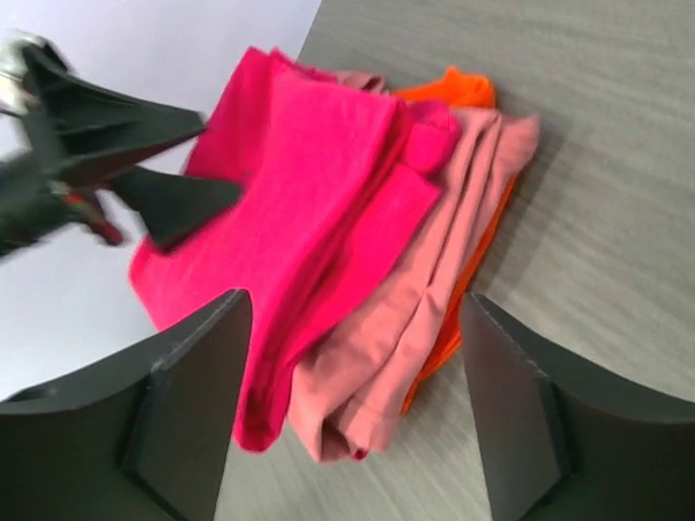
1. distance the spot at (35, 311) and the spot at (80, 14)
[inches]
about 13.6 inches
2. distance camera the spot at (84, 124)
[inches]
about 11.9 inches
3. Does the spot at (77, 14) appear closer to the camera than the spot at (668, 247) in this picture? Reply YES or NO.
NO
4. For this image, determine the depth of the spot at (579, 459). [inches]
about 2.7 inches
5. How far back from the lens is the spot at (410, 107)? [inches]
about 11.5 inches
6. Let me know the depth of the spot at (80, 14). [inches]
about 19.6 inches
